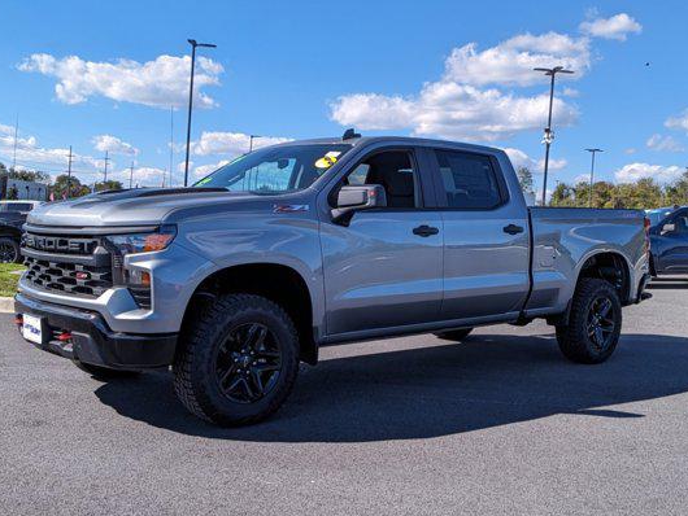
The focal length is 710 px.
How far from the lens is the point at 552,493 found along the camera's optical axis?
3.59 meters

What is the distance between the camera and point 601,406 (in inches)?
210

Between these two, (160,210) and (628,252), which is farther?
(628,252)

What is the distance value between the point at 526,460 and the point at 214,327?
1937mm

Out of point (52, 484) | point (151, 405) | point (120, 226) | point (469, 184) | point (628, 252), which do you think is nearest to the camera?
point (52, 484)

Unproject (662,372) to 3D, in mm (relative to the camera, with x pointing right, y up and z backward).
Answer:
(2916, -1051, -6662)

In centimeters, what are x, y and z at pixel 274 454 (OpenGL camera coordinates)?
(-39, -110, -401)

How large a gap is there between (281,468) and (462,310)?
2.40 m

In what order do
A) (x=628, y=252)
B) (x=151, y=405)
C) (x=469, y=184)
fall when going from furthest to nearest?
(x=628, y=252) → (x=469, y=184) → (x=151, y=405)

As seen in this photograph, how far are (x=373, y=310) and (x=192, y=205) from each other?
153 centimetres

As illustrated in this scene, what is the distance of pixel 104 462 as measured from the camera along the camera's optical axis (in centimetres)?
377

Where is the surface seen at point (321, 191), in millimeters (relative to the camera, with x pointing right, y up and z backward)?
(-156, 458, -4878)

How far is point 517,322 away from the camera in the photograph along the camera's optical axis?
6351 millimetres

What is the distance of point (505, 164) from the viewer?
6.45m

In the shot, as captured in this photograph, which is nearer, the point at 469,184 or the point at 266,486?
the point at 266,486

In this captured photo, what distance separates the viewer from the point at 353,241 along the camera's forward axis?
4.90m

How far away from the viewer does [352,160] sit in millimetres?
5159

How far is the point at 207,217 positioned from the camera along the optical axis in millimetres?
4273

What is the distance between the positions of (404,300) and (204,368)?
5.44ft

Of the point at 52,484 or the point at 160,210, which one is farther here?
the point at 160,210

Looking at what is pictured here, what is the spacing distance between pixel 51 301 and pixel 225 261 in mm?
1165

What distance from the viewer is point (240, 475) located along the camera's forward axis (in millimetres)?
3669

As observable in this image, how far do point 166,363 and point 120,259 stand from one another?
66 centimetres
